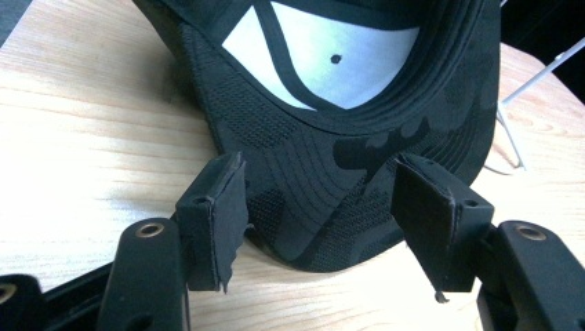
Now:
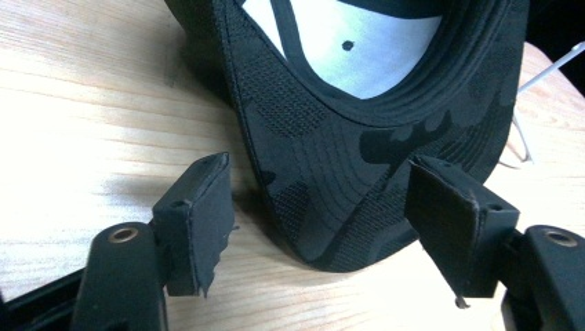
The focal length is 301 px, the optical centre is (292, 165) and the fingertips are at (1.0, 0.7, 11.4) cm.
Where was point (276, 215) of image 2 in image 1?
[253, 219]
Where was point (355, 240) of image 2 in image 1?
[335, 242]
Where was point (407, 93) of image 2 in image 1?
[386, 101]
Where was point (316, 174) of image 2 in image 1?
[290, 181]
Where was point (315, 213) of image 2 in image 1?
[291, 216]
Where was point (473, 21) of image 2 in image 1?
[447, 30]
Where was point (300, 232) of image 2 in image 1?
[277, 234]
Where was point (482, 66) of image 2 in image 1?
[457, 73]
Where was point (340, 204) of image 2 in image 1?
[317, 208]
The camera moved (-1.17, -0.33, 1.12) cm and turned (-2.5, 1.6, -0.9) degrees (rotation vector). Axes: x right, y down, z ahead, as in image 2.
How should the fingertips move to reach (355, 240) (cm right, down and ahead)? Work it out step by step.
Same point in image 1: (335, 242)
Lens distortion: small
Corrected for the turn = (335, 242) rotated by (2.5, -1.6, 0.9) degrees = (325, 228)
Shift in x = 325 − 355 = -30 px
Pixels from centre = 325 − 292 = 33 px
Depth = (focal length × move right − pixels from centre × move ahead) ÷ shift = (301 × (-1.17) − 33 × 1.12) ÷ (-30) = (-352.17 − 36.96) ÷ (-30) = -389.13 ÷ (-30) = 13.0 cm
Right of the camera = (x − centre x) × depth ÷ focal length = (355 − 292) × 13.0 ÷ 301 = 2.7 cm
Down from the camera = (y − centre y) × depth ÷ focal length = (240 − 165) × 13.0 ÷ 301 = 3.2 cm
Offset = (right, down, depth) − fingertips = (2.7, 3.2, 13.0) − (1.0, 0.7, 11.4) = (1.7, 2.5, 1.6) cm
Between the fingers? no
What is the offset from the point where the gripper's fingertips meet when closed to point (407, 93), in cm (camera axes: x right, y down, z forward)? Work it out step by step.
Same point in image 1: (386, 101)
Lens distortion: small
Corrected for the turn = (386, 101) rotated by (2.5, -1.6, 0.9) degrees = (379, 89)
Shift in x = 379 − 407 = -28 px
Pixels from centre = 379 − 292 = 87 px
Depth = (focal length × move right − pixels from centre × move ahead) ÷ shift = (301 × (-1.17) − 87 × 1.12) ÷ (-28) = (-352.17 − 97.44) ÷ (-28) = -449.61 ÷ (-28) = 16.1 cm
Right of the camera = (x − centre x) × depth ÷ focal length = (407 − 292) × 16.1 ÷ 301 = 6.2 cm
Down from the camera = (y − centre y) × depth ÷ focal length = (93 − 165) × 16.1 ÷ 301 = -3.9 cm
Offset = (right, down, depth) − fingertips = (6.2, -3.9, 16.1) − (1.0, 0.7, 11.4) = (5.2, -4.6, 4.7) cm
Between the fingers? no
